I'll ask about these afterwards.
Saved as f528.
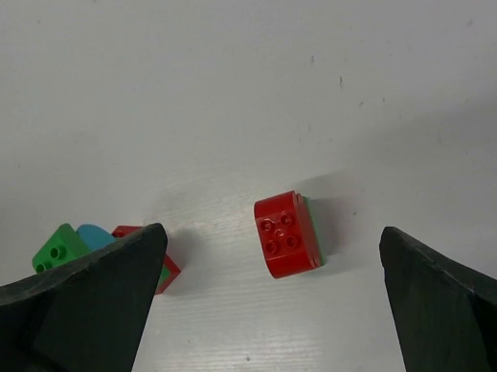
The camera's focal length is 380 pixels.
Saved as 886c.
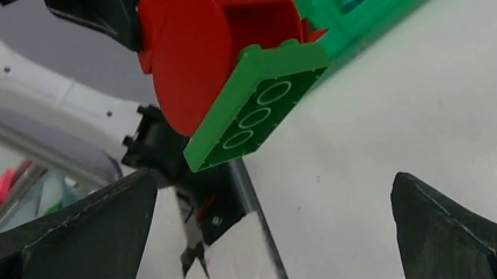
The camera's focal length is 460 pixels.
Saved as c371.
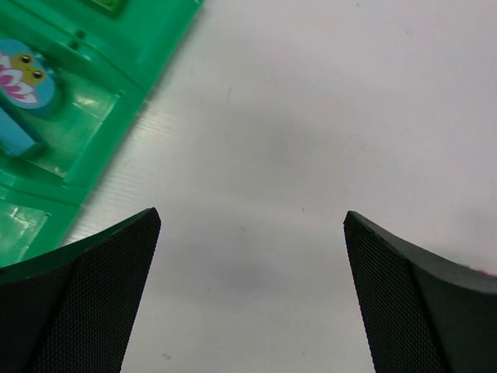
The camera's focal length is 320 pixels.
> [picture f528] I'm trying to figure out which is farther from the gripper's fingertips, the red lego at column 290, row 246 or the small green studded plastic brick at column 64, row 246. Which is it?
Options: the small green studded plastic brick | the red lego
the small green studded plastic brick
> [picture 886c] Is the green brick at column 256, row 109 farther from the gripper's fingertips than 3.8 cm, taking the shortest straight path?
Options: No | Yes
No
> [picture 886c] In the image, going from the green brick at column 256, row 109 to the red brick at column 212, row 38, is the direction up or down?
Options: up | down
up
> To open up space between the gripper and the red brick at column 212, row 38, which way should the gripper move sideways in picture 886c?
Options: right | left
right
